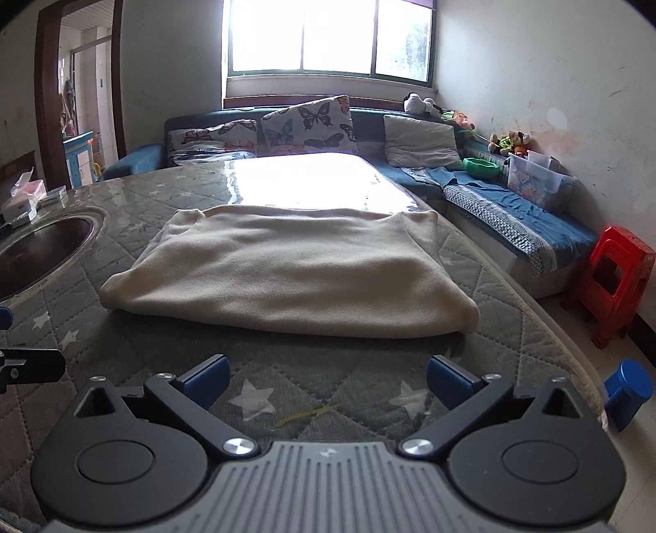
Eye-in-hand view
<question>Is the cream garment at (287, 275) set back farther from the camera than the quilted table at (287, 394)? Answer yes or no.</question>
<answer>yes</answer>
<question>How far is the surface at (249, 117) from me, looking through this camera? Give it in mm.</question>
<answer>Roughly 1777 millimetres.</answer>
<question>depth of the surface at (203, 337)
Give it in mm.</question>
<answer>About 191 millimetres.</answer>
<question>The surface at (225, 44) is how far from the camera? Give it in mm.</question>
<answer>About 1692 millimetres.</answer>
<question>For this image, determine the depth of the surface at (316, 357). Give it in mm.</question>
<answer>Approximately 184 millimetres.</answer>
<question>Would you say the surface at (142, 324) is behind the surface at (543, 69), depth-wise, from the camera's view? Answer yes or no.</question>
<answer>no</answer>
